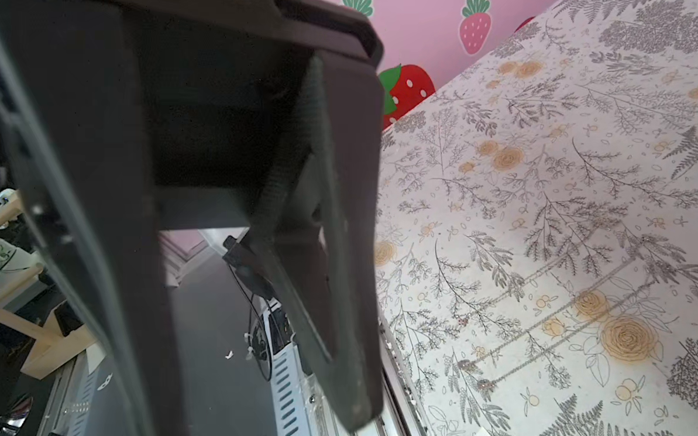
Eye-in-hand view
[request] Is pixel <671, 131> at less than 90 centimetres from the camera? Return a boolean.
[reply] true
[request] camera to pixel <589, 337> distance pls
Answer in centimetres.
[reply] approximately 32.4 centimetres
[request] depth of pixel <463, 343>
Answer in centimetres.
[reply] approximately 38.4 centimetres
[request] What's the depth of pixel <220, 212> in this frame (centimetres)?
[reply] approximately 12.0 centimetres
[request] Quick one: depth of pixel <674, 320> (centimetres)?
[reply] approximately 29.7 centimetres
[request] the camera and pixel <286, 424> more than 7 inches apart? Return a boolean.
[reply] true
